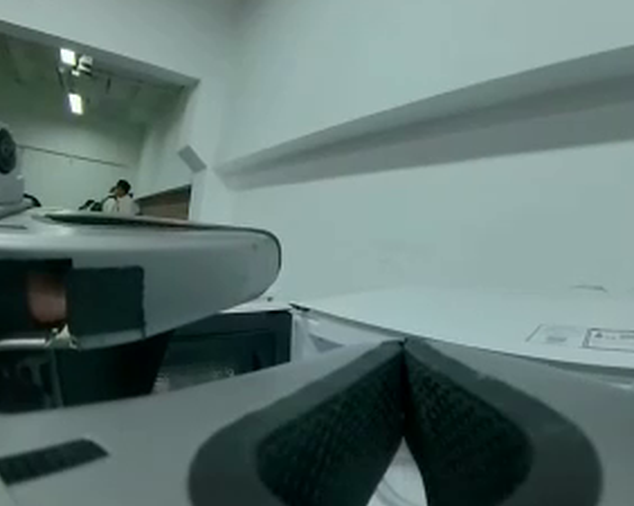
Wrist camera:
What is the distance between the camera and point (225, 79)? In millimetres, please. Roughly is fine. Number only. -> 2287
What is the distance between the camera and point (268, 358)? In millimetres, please. Roughly is fine. Number only. -> 374
What is the distance between the camera and point (372, 279)? In millimetres, please. Roughly is fine. Number only. -> 1192
